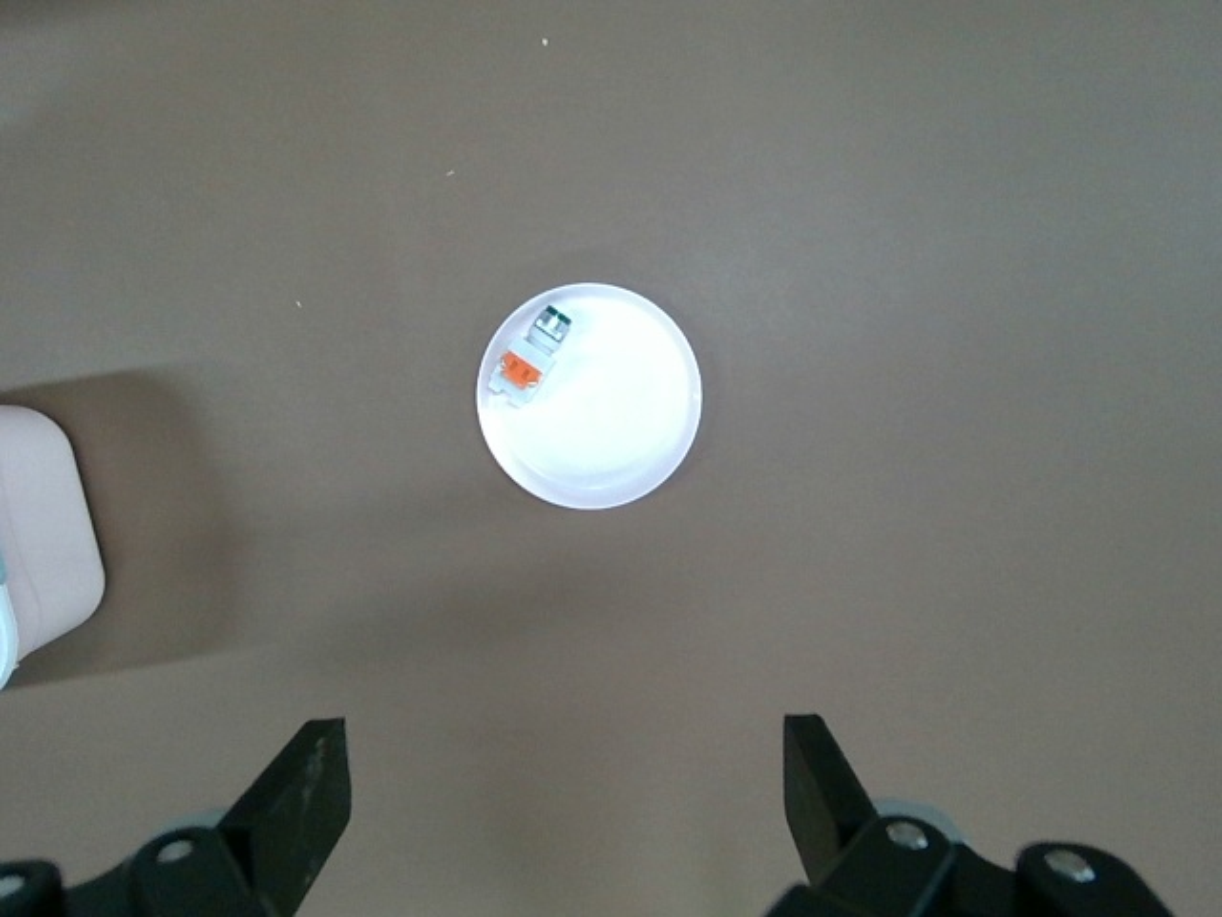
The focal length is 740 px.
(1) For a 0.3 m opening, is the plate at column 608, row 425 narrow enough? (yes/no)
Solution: yes
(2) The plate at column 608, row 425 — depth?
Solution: 0.626 m
